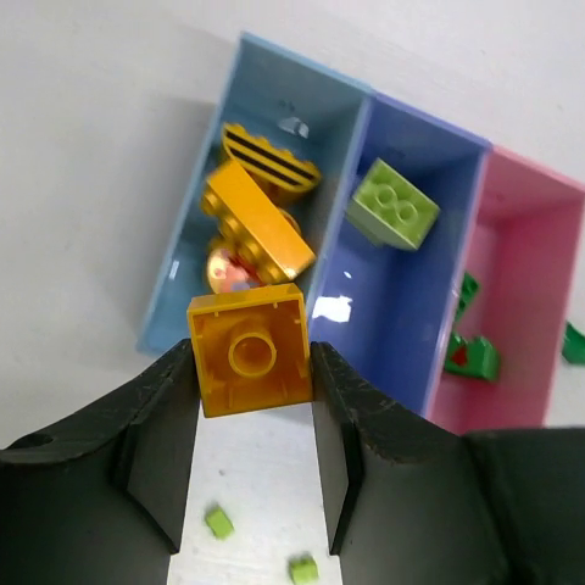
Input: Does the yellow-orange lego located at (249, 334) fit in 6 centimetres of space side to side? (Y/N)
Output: Y.
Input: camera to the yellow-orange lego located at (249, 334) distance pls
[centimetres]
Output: 12.8 centimetres.
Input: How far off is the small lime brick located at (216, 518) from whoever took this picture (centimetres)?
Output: 28.3 centimetres.
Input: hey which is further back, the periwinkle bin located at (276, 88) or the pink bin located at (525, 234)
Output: The pink bin.
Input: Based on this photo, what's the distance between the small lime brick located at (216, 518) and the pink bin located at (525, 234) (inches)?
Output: 10.7 inches.
